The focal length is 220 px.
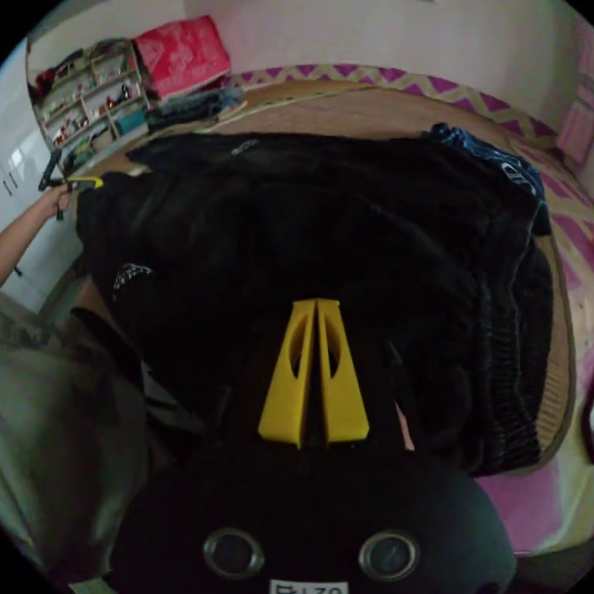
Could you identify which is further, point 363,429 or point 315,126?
point 315,126

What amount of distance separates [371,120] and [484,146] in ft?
1.175

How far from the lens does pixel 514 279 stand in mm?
161

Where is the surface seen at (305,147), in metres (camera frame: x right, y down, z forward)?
(0.011, -0.284, 0.362)

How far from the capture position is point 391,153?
312mm

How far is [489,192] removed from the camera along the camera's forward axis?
231 millimetres

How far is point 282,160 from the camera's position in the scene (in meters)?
0.339

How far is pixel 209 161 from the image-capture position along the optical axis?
0.385m

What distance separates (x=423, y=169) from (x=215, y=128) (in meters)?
0.660

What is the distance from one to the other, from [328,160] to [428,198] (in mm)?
177

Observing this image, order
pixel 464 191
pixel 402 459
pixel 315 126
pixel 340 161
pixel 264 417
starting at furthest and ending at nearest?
pixel 315 126, pixel 340 161, pixel 464 191, pixel 264 417, pixel 402 459

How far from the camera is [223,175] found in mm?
329

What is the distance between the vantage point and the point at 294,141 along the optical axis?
38.7 cm

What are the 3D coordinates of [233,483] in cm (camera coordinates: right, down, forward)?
(-1.7, 4.6, 4.1)

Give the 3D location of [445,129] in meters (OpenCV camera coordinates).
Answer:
(0.317, -0.376, 0.327)

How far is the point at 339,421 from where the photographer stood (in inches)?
2.34

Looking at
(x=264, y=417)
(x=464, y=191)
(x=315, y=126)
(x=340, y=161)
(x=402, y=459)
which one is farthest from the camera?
(x=315, y=126)

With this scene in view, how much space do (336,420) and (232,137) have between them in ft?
2.020

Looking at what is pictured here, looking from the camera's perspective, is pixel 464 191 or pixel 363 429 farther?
pixel 464 191

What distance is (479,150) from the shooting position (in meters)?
0.284

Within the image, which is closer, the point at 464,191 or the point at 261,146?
the point at 464,191

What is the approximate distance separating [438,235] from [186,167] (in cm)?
48.4

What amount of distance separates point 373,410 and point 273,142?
497mm
